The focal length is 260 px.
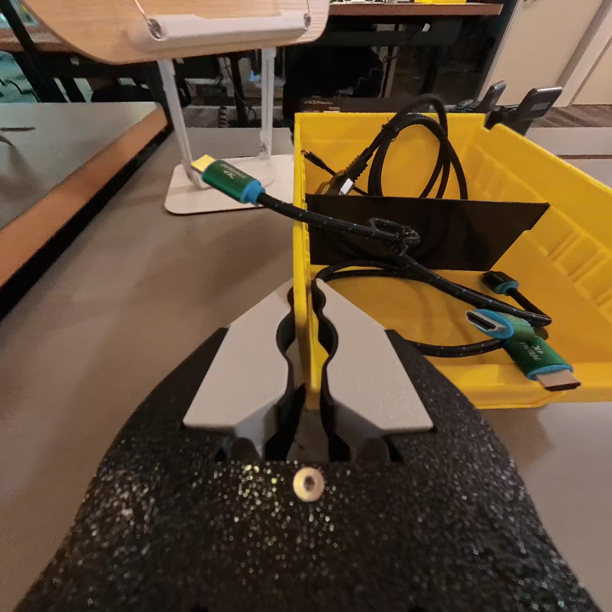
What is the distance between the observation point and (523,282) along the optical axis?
0.225 m

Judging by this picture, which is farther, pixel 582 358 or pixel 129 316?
pixel 129 316

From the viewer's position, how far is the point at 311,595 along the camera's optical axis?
3.8cm

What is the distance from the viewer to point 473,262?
0.837 feet

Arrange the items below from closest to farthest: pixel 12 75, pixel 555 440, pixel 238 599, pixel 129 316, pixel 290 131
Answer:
pixel 238 599 → pixel 555 440 → pixel 129 316 → pixel 290 131 → pixel 12 75

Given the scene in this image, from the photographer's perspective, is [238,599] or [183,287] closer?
[238,599]

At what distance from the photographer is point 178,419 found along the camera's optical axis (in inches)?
2.56

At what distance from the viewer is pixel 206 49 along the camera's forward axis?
0.255m

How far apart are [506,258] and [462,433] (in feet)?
0.815

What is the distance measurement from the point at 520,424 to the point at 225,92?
4138 mm

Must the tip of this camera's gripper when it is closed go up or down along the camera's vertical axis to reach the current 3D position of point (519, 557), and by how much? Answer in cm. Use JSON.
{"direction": "down", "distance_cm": 5.6}

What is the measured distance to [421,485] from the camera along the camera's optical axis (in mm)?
50

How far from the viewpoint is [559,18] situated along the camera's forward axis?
274.4cm

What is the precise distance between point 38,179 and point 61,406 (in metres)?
0.277

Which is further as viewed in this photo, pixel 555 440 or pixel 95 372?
pixel 95 372

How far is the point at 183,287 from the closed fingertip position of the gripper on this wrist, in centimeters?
15.7

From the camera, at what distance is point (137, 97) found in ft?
5.884

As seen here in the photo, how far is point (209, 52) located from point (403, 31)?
1.533m

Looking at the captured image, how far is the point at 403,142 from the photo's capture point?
297 millimetres

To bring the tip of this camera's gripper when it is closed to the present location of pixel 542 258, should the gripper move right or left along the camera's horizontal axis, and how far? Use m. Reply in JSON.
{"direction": "right", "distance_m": 0.194}

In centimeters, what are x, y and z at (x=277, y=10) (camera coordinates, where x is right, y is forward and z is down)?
(-3.2, 29.3, -33.8)

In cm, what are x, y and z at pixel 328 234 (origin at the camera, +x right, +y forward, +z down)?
(2.0, 23.2, -6.5)

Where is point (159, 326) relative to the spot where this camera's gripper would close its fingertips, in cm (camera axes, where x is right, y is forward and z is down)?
(-12.7, 7.1, 3.3)

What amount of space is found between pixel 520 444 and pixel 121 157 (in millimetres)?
562

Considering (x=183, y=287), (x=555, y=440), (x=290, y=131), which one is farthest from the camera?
(x=290, y=131)

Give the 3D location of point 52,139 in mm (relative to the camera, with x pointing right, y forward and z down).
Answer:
(-376, 380, -247)

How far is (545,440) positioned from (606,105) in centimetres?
560.2
